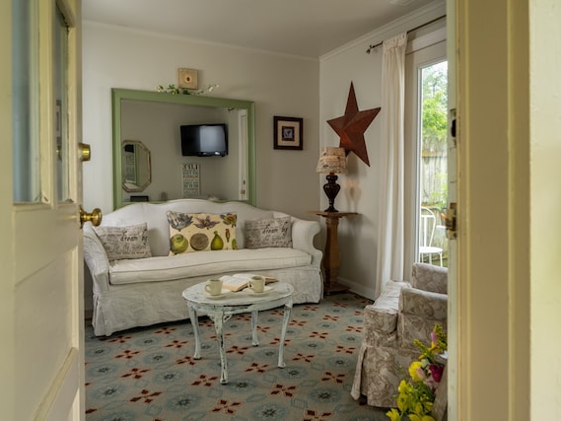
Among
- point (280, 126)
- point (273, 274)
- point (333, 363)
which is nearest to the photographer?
point (333, 363)

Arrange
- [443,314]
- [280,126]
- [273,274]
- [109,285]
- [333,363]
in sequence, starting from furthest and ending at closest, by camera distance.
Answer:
1. [280,126]
2. [273,274]
3. [109,285]
4. [333,363]
5. [443,314]

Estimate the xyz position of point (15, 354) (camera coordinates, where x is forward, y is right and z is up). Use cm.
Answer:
(47, -30, -17)

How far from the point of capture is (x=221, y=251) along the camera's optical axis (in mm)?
3728

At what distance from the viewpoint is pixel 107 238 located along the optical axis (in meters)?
3.41

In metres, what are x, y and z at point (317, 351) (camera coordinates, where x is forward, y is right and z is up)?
(2.70, 0.25, -0.95)

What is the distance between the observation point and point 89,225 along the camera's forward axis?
11.0 feet

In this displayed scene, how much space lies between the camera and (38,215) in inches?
22.2

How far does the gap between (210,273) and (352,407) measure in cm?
174

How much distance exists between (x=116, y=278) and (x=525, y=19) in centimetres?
301

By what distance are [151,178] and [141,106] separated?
2.32 ft

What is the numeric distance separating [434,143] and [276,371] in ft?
7.59

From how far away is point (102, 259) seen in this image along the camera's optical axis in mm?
3083

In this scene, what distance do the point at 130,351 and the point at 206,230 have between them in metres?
1.36

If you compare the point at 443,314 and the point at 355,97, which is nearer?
the point at 443,314

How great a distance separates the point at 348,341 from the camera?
2.88m

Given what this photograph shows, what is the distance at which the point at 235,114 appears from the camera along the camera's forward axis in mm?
4381

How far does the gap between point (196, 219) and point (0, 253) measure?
3.50 meters

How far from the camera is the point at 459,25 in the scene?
753 mm

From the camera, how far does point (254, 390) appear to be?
2169mm

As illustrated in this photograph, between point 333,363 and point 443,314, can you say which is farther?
point 333,363

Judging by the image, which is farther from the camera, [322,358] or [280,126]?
[280,126]

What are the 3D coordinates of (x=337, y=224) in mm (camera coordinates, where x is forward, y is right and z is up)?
(4167, 598, -144)
